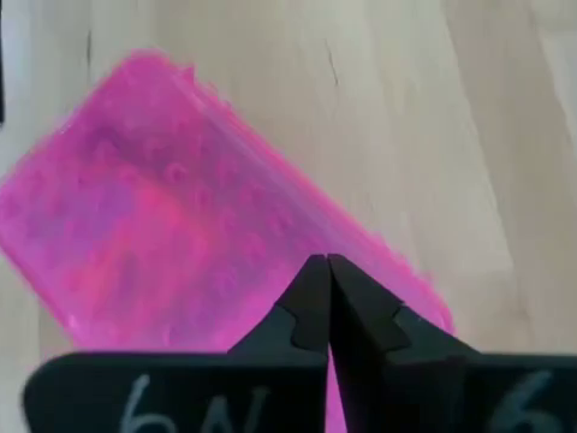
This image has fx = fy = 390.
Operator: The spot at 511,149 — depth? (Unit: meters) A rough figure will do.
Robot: Approximately 0.22 meters.
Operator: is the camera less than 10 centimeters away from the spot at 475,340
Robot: No.
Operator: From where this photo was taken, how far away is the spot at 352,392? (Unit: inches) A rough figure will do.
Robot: I'd estimate 3 inches.
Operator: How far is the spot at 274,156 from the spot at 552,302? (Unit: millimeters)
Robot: I get 170 millimeters.
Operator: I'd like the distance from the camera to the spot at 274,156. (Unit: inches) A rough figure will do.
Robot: 9 inches.
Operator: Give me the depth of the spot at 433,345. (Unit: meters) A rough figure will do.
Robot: The camera is 0.06 meters from the spot at 433,345.
